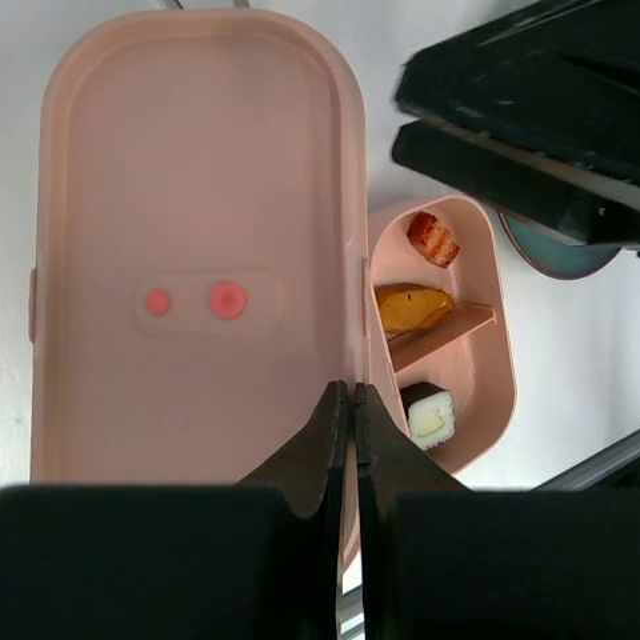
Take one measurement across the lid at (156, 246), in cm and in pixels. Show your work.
True span: about 9.7 cm
Edges: (38, 246), (366, 246)
Span in the image = 366 - 38 = 328 px
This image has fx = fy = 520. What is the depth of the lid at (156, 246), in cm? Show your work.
Depth = focal length * true span / span in the image = 520 * 9.7 / 328 = 15.4 cm
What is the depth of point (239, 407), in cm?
15.6
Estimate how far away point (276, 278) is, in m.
0.156
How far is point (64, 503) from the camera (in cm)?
3.3
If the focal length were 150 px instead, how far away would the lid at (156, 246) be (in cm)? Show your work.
Depth = focal length * true span / span in the image = 150 * 9.7 / 328 = 4.4 cm
